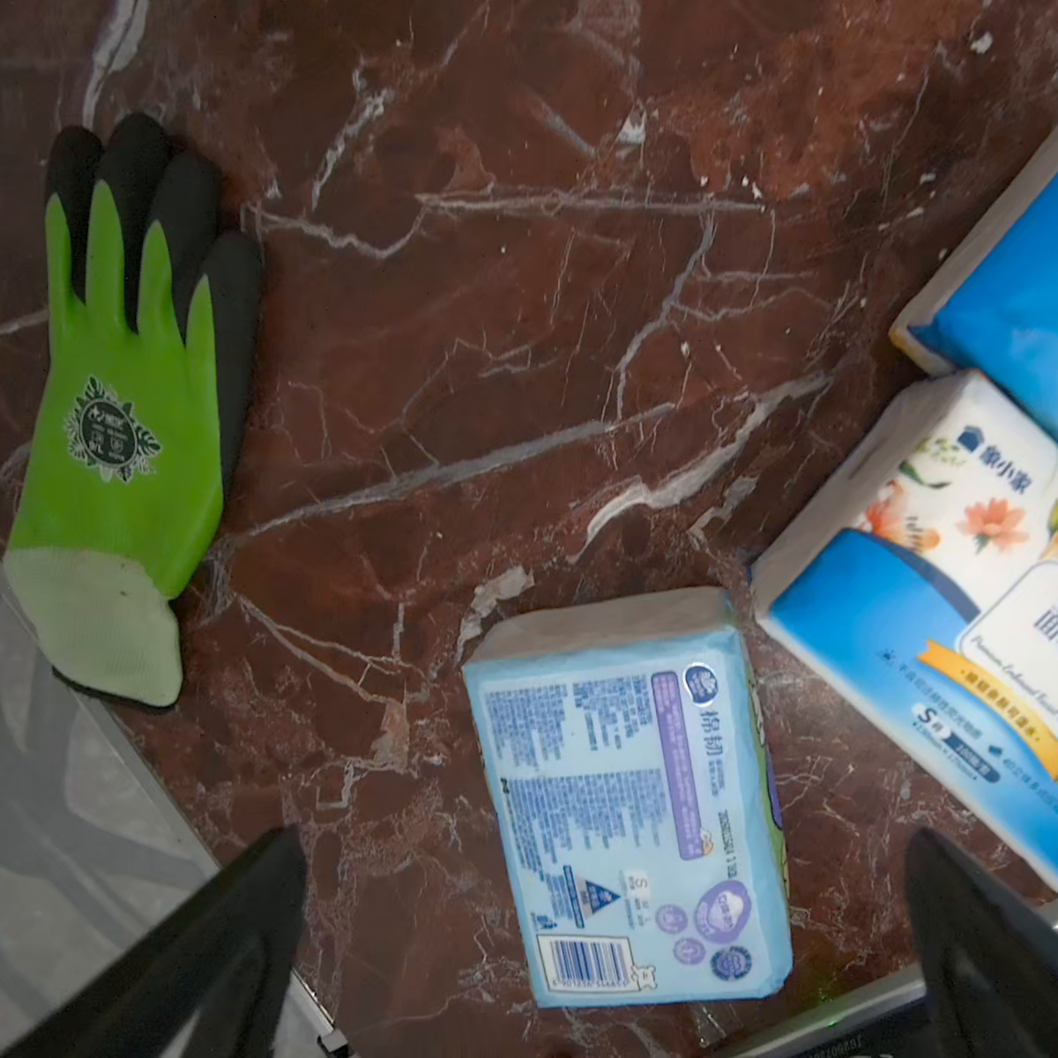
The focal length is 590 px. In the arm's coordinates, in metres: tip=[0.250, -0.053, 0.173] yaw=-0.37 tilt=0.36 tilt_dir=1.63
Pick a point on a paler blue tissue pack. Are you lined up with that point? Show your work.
Paler blue tissue pack: at (610, 692)
Going straight down, the gripper lands at: (661, 634)
Gap right in the image ~ -0.018 m
Gap up in the image ~ -0.018 m
Image right, in the arm's axes = (cos(yaw), sin(yaw)) = (cos(-0.37), sin(-0.37)) = (0.932, -0.362)
Image up, in the arm's axes = (-sin(yaw), cos(yaw)) = (0.362, 0.932)
Move = gap right * image right + gap up * image up = -0.018 * (0.932, -0.362) + (-0.018) * (0.362, 0.932) = (-0.023, -0.010) m
Goal = tip + move = (0.250, -0.053) + (-0.023, -0.010) = (0.227, -0.063) m
Length of the move = sqrt((-0.023)**2 + (-0.010)**2) = 0.025 m
Lined up (within 0.02 m)? 0.025 >= 0.02, so no
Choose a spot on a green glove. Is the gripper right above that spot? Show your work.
Green glove: at (152, 288)
Going straight down, the gripper lands at: (661, 634)
Gap right in the image ~ -0.215 m
Gap up in the image ~ 0.122 m
Image right, in the arm's axes = (cos(yaw), sin(yaw)) = (cos(-0.37), sin(-0.37)) = (0.932, -0.362)
Image up, in the arm's axes = (-sin(yaw), cos(yaw)) = (0.362, 0.932)
Move = gap right * image right + gap up * image up = -0.215 * (0.932, -0.362) + 0.122 * (0.362, 0.932) = (-0.156, 0.192) m
Goal = tip + move = (0.250, -0.053) + (-0.156, 0.192) = (0.094, 0.139) m
Length of the move = sqrt((-0.156)**2 + 0.192**2) = 0.247 m
Lined up (within 0.02 m)? 0.247 >= 0.02, so no
